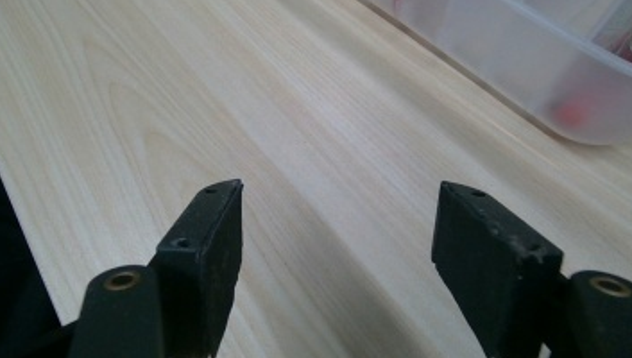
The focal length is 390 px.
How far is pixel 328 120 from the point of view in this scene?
0.180m

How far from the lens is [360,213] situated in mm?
159

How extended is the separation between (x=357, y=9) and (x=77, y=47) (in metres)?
0.160

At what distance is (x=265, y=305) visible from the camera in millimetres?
146

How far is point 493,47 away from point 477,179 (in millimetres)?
52

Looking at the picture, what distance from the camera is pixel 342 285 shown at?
147 mm

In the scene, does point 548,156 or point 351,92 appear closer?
point 548,156

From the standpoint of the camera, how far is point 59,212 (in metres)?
0.171

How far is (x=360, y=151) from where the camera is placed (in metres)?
0.172

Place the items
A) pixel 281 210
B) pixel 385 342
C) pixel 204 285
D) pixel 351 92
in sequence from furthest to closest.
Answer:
pixel 351 92
pixel 281 210
pixel 385 342
pixel 204 285

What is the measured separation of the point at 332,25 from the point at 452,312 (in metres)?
0.150

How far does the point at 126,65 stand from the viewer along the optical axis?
8.15 inches

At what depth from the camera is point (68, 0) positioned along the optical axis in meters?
0.237

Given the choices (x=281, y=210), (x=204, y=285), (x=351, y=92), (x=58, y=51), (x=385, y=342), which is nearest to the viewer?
(x=204, y=285)

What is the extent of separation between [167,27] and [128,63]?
3.1 cm

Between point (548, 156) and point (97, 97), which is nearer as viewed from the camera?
point (548, 156)

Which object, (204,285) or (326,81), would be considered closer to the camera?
(204,285)

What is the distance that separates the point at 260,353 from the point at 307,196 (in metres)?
0.063

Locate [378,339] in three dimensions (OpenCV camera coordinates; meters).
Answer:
(0.022, 0.056, 0.138)

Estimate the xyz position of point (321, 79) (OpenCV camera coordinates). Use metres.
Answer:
(0.003, -0.049, 0.191)

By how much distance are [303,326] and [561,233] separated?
10.3 centimetres

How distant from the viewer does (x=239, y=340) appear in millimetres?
141

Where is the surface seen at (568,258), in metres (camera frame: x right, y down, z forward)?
(0.093, 0.029, 0.146)
